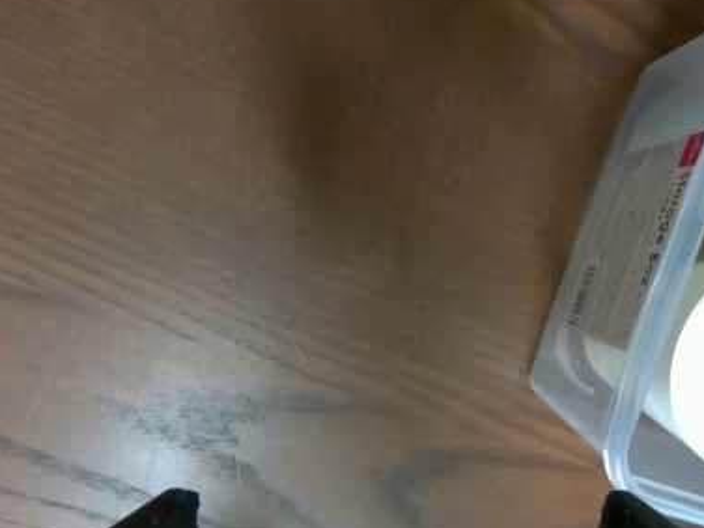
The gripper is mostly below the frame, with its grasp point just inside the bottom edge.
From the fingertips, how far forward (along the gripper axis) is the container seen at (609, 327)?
123 mm
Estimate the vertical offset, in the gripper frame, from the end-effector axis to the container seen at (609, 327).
29 mm down
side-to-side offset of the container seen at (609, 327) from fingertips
80 mm to the right
